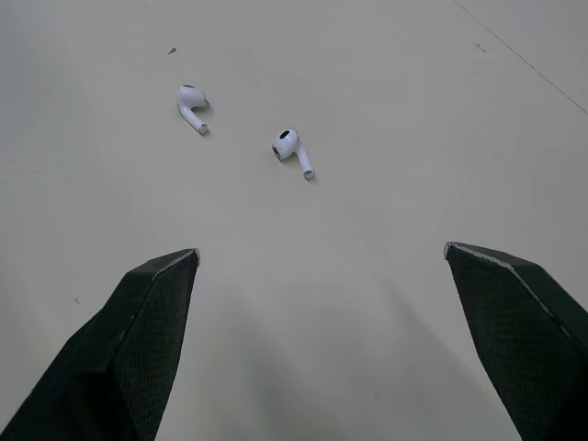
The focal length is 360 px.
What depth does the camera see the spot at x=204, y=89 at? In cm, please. 21 centimeters
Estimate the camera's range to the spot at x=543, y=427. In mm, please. 64 millimeters
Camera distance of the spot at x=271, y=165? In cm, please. 20 centimeters
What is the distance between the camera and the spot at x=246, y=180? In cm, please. 19 centimeters
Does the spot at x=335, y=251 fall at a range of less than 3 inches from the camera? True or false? False
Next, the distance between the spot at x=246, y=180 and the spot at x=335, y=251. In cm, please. 6 centimeters
